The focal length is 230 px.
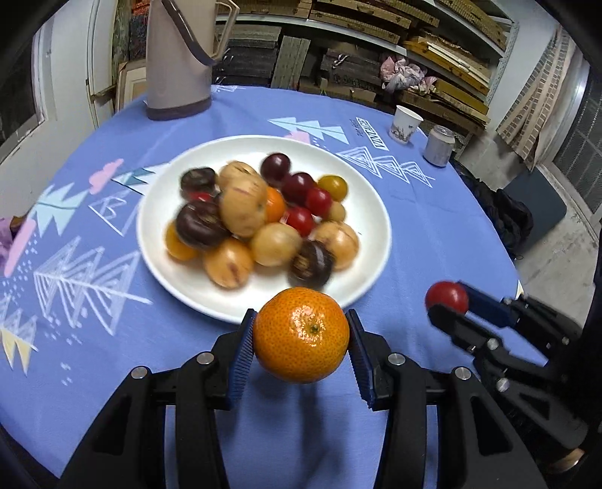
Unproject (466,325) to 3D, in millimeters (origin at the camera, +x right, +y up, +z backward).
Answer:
(96, -40, -106)

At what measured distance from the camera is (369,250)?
0.22 meters

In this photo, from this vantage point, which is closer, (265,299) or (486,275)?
(265,299)

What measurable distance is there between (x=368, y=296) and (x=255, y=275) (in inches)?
4.30

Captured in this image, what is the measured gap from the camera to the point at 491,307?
0.391ft

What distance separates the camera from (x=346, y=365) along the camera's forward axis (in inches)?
6.80

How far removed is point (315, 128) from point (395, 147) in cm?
18.9

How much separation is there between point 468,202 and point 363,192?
307 millimetres

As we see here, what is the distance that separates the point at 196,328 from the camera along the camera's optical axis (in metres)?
0.17

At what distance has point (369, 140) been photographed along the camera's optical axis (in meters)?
0.44

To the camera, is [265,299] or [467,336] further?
[265,299]

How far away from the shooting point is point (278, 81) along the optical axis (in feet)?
3.64

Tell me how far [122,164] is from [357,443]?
0.46 m

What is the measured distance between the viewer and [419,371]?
68mm

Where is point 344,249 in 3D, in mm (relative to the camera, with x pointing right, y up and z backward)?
(36, 5, -194)

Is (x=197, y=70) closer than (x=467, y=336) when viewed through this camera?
No

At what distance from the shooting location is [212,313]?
141mm

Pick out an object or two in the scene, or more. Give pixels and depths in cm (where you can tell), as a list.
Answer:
- can (438,145): 41.3 cm
- paper cup (406,119): 43.2 cm
- bench (433,233): 29.7 cm
- beige thermos jug (177,60)
- white plate (376,226): 23.7 cm
- mandarin (301,334): 9.1 cm
